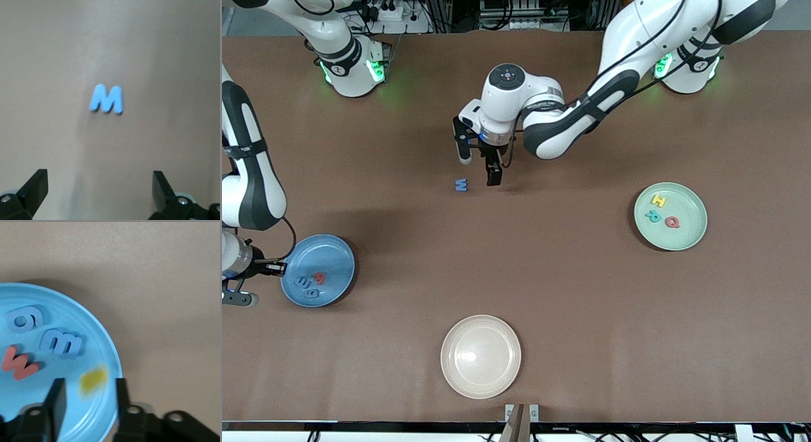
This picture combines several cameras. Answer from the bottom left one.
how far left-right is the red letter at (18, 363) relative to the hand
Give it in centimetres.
left by 7.3

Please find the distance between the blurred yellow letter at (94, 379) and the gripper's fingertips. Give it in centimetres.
8.4

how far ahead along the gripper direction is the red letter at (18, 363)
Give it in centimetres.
6.7

